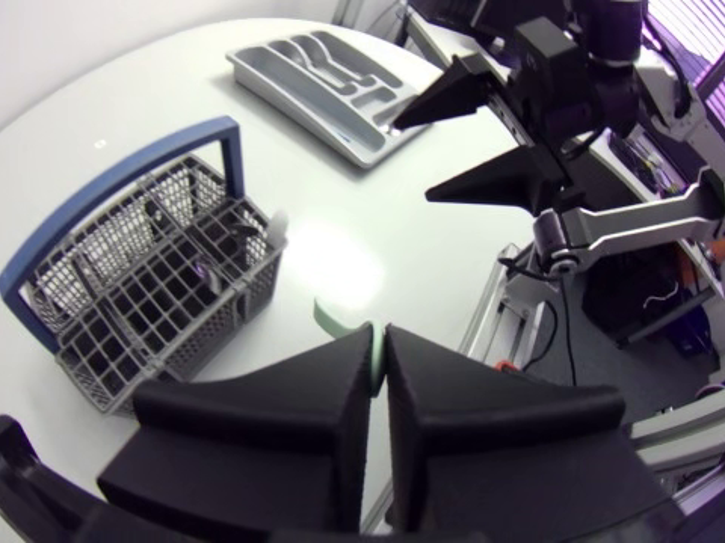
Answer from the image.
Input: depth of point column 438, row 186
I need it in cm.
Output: roughly 22.4 cm
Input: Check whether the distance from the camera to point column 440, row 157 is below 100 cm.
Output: yes
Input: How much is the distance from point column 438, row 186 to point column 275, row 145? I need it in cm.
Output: roughly 36.7 cm
